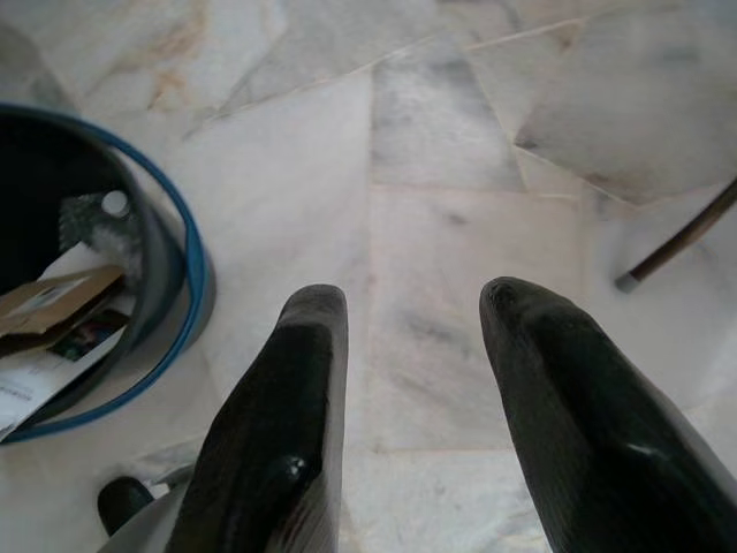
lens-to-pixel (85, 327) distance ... 51.7 cm
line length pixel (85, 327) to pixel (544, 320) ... 56.6 cm
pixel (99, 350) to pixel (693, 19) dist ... 106.7 cm
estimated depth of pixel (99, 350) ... 49.5 cm
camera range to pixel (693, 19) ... 82.2 cm
